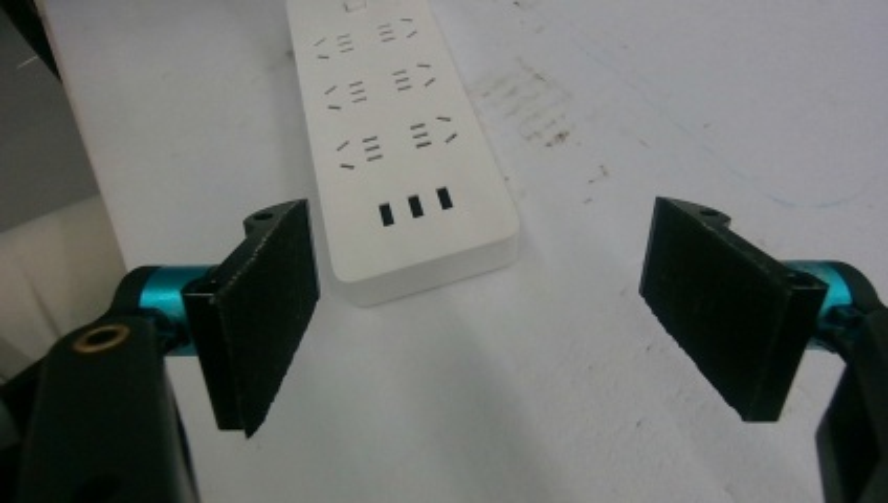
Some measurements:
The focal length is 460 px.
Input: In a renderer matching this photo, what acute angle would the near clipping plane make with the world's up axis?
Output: 62°.
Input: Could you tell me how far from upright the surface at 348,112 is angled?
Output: 89°.
